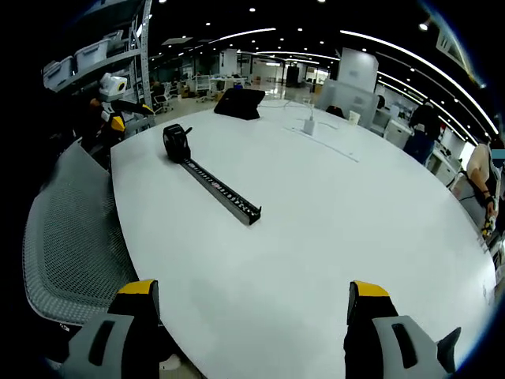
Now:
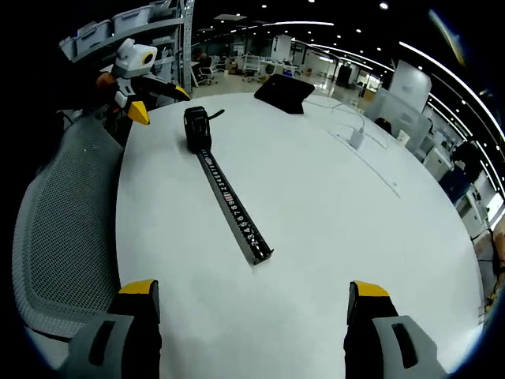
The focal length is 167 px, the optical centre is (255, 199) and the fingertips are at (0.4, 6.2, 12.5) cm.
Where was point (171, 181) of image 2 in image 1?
[162, 188]
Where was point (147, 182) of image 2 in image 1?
[141, 191]
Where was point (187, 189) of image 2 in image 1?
[178, 192]
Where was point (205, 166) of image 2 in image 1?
[190, 170]
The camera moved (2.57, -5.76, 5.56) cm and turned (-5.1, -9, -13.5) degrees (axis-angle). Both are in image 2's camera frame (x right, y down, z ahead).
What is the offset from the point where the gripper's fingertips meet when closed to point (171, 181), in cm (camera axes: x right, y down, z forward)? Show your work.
Match in image 1: (162, 188)
Lens distortion: large, but it has little effect on this depth
Corrected for the turn = (162, 188) rotated by (5.1, 9, 13.5) degrees = (199, 157)
Parallax in x = 199 − 171 = 28 px
Pixels from centre = 199 − 255 = -56 px
Depth = (focal length × move right − pixels from centre × move ahead) ÷ parallax = (167 × 2.57 − (-56) × 5.56) ÷ 28 = (429.19 − (-311.36)) ÷ 28 = 740.55 ÷ 28 = 26.4 cm
Right of the camera ≈ -14.5 cm
Down from the camera ≈ -3.0 cm
From the fingertips = (right, down, depth) − fingertips = (-14.5, -3.0, 26.4) − (0.4, 6.2, 12.5) = (-14.9, -9.2, 13.9) cm
Would closing now pinch that exact spot? no
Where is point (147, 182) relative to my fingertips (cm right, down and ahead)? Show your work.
Match in image 1: (141, 191)
Lens distortion: large, but it has little effect on this depth
Corrected for the turn = (141, 191) rotated by (5.1, 9, 13.5) degrees = (181, 156)
Parallax in x = 181 − 147 = 34 px
Pixels from centre = 181 − 255 = -74 px
Depth = (focal length × move right − pixels from centre × move ahead) ÷ parallax = (167 × 2.57 − (-74) × 5.56) ÷ 34 = (429.19 − (-411.44)) ÷ 34 = 840.63 ÷ 34 = 24.7 cm
Right of the camera ≈ -18.9 cm
Down from the camera ≈ -2.9 cm
From the fingertips = (right, down, depth) − fingertips = (-18.9, -2.9, 24.7) − (0.4, 6.2, 12.5) = (-19.3, -9.1, 12.2) cm
Would closing now pinch that exact spot? no
